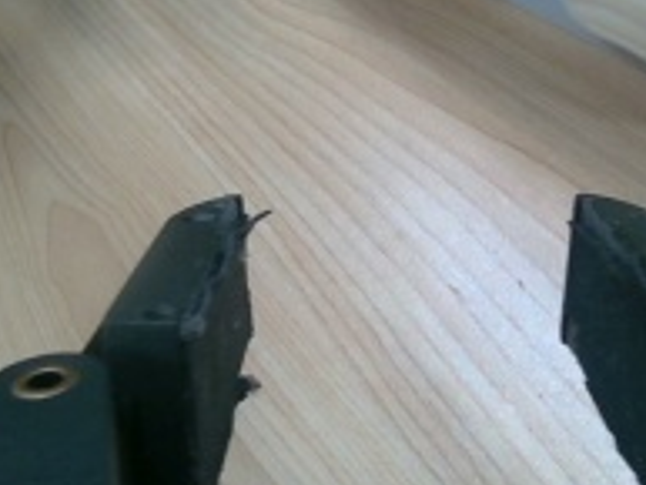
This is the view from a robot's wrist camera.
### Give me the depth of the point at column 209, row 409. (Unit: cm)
7.6 cm

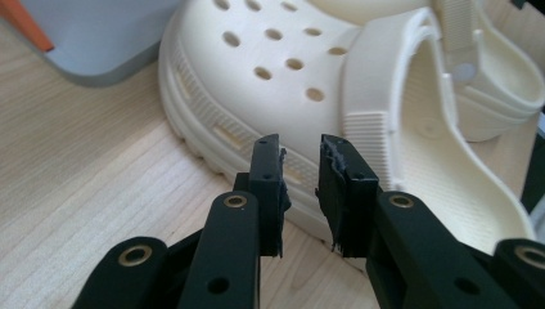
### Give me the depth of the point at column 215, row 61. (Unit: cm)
13.7 cm

